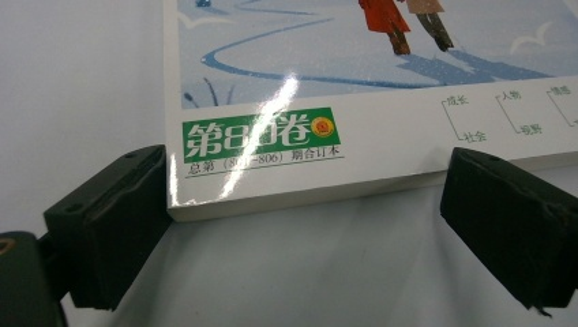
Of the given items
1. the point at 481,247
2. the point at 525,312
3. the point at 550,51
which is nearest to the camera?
the point at 481,247

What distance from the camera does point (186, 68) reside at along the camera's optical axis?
102 mm

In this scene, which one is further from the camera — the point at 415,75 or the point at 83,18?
the point at 83,18

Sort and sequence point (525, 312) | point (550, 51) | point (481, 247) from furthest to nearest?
point (550, 51) > point (525, 312) > point (481, 247)

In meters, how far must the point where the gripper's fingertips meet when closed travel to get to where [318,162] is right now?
0.019

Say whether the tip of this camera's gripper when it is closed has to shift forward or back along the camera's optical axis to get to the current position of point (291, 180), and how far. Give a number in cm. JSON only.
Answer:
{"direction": "back", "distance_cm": 2.2}

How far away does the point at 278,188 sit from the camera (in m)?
0.088

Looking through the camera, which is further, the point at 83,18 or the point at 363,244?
the point at 83,18

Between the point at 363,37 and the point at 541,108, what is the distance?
7.0cm

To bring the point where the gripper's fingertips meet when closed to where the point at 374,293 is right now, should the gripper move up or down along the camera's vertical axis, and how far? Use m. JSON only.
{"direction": "down", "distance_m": 0.040}

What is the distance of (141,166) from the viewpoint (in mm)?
74

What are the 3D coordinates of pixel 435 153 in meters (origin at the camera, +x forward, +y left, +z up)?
(0.097, -0.049, 0.003)

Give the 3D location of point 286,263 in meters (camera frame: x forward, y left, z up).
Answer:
(0.096, 0.000, -0.033)

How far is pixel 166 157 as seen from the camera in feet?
0.286

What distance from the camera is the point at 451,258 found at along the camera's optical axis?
0.103 m

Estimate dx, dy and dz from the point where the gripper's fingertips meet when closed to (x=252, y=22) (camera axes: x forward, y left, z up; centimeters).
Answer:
(0.4, 2.4, 5.7)

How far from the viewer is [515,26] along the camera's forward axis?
13.1 centimetres

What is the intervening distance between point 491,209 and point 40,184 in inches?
5.27

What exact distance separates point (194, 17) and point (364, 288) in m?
0.117

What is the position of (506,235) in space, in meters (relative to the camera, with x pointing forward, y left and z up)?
(0.068, -0.051, -0.017)

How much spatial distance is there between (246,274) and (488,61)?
0.121 m

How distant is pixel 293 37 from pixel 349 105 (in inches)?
1.43

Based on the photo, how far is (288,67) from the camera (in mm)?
106

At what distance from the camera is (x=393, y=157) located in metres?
0.095

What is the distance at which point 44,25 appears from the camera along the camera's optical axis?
12.6 centimetres

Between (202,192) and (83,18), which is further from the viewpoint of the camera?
(83,18)

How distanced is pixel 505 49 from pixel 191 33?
4.95 inches
